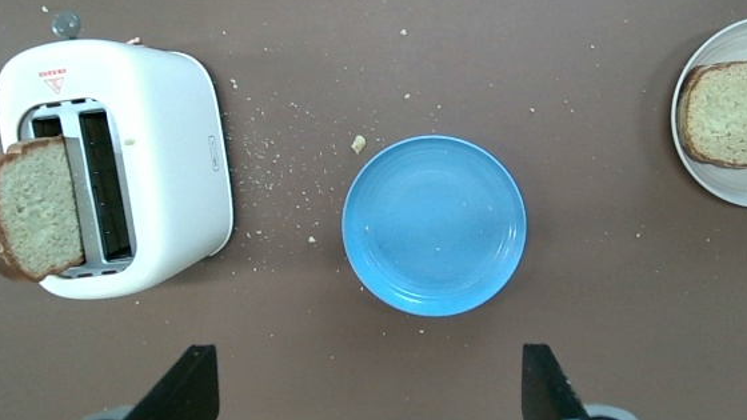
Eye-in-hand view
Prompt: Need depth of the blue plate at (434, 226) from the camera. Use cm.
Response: 57.3 centimeters

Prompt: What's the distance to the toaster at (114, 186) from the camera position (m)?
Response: 0.442 meters

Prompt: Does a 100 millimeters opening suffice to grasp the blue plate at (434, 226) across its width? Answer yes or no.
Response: no

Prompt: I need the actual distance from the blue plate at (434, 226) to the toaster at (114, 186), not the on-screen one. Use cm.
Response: 31.6 centimeters

